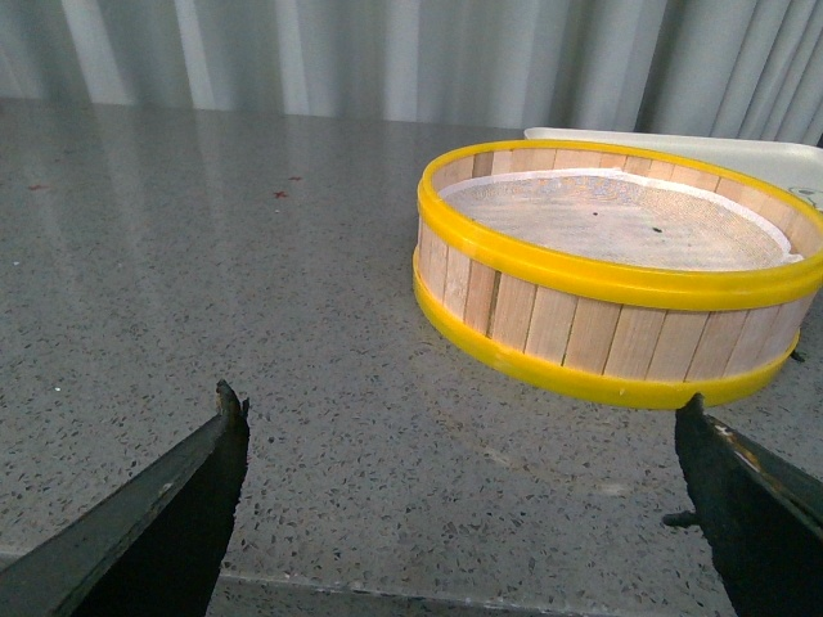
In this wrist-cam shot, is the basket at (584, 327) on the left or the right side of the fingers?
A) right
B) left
A
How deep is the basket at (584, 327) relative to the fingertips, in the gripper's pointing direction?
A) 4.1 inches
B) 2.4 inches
A
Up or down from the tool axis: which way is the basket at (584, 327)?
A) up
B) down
B
